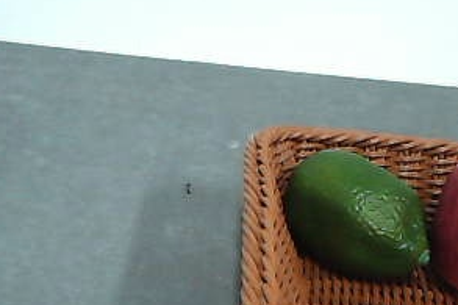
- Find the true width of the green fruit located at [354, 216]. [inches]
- 2.3 inches
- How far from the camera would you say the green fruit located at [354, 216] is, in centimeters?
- 35.1 centimeters
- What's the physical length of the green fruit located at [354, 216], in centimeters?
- 8.1 centimeters
